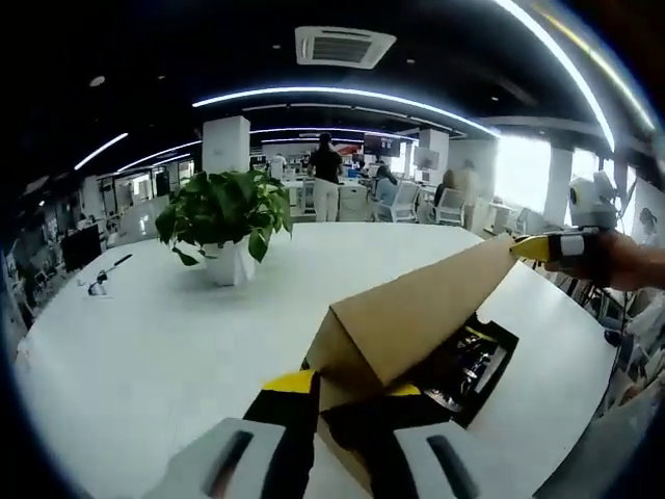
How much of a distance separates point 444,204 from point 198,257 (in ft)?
9.465

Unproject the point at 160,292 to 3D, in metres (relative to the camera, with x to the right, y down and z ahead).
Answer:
(-0.518, 0.065, 0.463)

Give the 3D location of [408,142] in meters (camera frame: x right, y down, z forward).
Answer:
(1.809, -3.444, 5.031)

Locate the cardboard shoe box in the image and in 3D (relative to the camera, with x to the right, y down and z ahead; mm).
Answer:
[416, 343], at (31, 31, 84)

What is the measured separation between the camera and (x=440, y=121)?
3.854 m

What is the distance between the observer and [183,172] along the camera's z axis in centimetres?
403.4

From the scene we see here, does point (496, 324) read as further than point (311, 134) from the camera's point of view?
No

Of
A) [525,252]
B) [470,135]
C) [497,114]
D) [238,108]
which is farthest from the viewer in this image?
[470,135]

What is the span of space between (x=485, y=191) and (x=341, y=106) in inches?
145.86

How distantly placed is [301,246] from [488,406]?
28.21 inches

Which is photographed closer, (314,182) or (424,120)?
(314,182)

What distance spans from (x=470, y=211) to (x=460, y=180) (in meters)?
0.665

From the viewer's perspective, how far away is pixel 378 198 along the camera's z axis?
273.2cm

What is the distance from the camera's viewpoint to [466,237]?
1005mm

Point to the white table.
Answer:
[156,343]

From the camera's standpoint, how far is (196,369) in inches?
11.15

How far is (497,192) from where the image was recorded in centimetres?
367.3

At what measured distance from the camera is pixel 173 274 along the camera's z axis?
1.819ft

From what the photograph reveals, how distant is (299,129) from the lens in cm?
494.2
